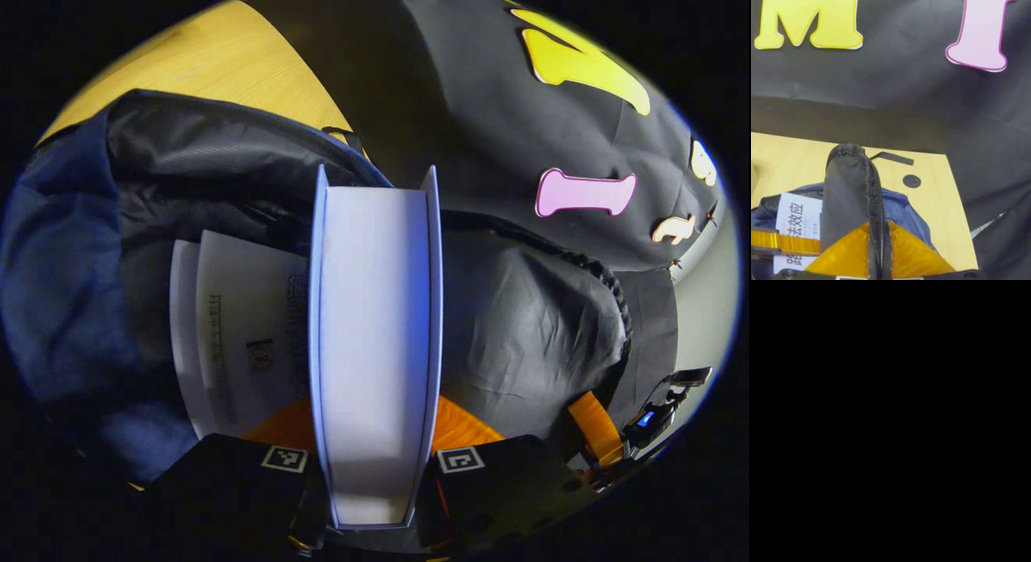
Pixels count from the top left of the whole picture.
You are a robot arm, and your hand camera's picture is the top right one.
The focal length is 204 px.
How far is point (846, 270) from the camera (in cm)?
7.9
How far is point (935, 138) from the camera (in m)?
0.645
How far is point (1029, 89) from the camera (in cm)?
45.0
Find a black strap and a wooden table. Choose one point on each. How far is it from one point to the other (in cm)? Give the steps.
Black strap: at (890, 157), depth ≈ 67.8 cm
Wooden table: at (789, 159), depth ≈ 63.1 cm
Offset across the image ≈ 33.7 cm
Depth offset = 67.8 − 63.1 = 4.7 cm
Distance = √(offset across the image² + depth offset²) = √(33.7² + 4.7²) = 34.0 cm
